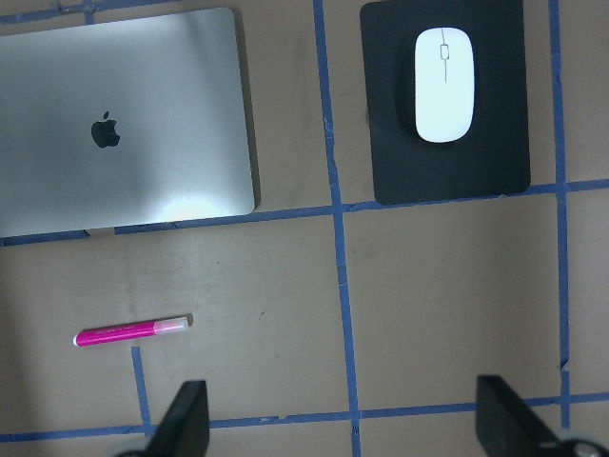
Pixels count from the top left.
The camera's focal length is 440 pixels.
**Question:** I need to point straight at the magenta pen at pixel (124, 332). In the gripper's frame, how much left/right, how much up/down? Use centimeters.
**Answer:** left 22.2 and down 9.9

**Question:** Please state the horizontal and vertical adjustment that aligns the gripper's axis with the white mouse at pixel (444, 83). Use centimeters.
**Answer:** right 12.4 and up 17.0

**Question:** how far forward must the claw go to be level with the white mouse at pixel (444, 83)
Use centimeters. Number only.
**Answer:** 30.0

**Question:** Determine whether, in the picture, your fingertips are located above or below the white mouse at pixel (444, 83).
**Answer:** below

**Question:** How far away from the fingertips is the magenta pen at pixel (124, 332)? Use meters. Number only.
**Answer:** 0.415

